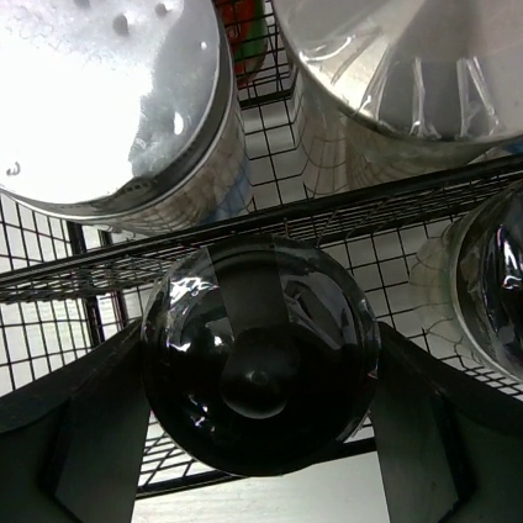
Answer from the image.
### What's the camera depth reading for the silver-lidded jar at [72, 79] in mm?
Close to 88 millimetres.

### Say how far the tool tip is from the plastic-wrapped jar at [461, 42]. Give it in mm.
About 96 millimetres.

### What direction, left or right, puts the gripper in line with the silver-lidded jar at [72, 79]?
The answer is left.

